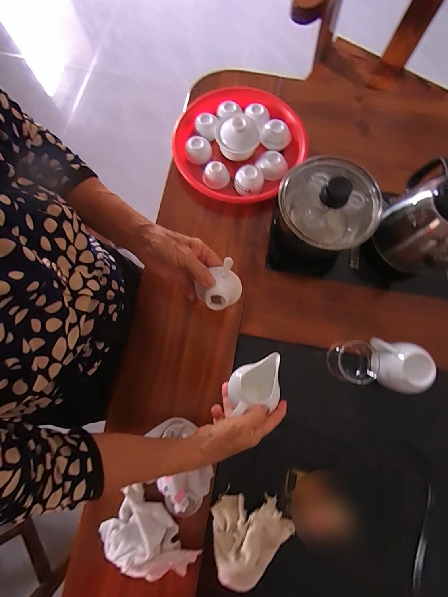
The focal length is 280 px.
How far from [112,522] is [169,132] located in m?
1.561

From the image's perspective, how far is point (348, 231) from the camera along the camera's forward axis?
49.5cm

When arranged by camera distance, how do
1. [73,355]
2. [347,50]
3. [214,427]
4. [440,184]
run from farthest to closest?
[347,50] > [440,184] > [214,427] > [73,355]

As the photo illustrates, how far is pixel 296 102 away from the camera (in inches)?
25.56

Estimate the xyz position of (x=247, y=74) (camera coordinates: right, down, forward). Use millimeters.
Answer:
(53, -513, 653)

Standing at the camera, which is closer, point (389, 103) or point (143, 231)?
point (143, 231)

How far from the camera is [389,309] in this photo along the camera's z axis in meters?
0.503

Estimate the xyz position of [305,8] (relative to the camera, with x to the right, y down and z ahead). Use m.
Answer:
(0.235, -0.839, 0.825)

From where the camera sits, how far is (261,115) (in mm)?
571

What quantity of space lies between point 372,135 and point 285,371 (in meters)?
0.515

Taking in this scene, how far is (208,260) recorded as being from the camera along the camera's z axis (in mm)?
390

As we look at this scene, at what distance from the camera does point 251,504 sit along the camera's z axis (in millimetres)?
435

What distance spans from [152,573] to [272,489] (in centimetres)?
19.6

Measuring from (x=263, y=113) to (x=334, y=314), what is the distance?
421 millimetres

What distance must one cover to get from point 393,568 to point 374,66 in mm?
1489

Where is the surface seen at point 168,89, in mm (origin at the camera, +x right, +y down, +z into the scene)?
(-302, -1133, 1542)

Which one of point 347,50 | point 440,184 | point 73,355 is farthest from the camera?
point 347,50

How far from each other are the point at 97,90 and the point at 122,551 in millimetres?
1937

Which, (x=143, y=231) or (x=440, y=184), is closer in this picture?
(x=143, y=231)

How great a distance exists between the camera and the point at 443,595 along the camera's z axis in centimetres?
42.2

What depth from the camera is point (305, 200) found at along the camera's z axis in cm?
51.1

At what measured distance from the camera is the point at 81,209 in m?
0.358

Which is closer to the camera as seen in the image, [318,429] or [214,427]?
[214,427]
